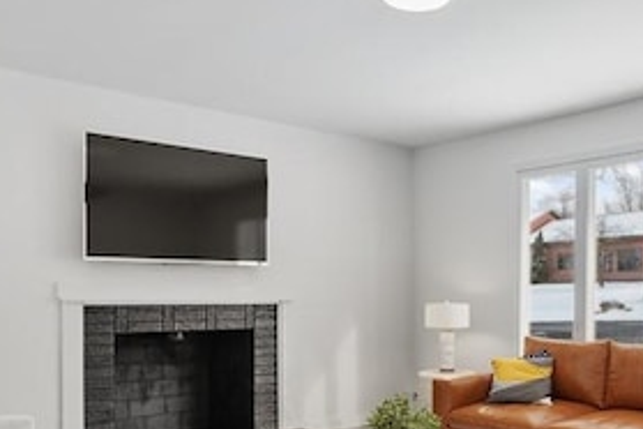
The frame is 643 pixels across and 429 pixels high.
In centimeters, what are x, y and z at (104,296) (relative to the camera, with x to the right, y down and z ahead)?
(-140, 58, 508)

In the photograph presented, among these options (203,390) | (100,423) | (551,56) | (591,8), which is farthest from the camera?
(203,390)

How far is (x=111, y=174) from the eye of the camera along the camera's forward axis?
5.14 metres

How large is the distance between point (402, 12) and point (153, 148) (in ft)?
7.90

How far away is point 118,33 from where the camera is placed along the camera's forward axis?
163 inches

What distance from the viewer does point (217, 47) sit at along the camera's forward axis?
4245mm

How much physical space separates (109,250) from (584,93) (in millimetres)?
3366

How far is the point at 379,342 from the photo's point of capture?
626 centimetres

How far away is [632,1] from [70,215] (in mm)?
3719

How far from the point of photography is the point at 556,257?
5.27 metres

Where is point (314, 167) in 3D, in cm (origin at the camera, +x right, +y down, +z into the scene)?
(-2, -38, 607)

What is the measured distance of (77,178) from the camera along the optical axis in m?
5.10

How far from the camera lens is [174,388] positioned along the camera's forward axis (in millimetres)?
5710

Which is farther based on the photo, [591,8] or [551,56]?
[551,56]

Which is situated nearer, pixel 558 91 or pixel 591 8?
pixel 591 8

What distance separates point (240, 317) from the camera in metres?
5.57

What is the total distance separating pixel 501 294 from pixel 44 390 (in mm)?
3321

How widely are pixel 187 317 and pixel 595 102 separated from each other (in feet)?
10.9

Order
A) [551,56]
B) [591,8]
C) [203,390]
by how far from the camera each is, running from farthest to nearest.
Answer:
[203,390], [551,56], [591,8]

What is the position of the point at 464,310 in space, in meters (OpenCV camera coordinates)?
(1.14, 0.76, 5.39)

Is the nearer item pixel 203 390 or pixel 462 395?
pixel 462 395

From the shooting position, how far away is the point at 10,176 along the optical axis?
16.0 feet

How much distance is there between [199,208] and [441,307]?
6.39 ft
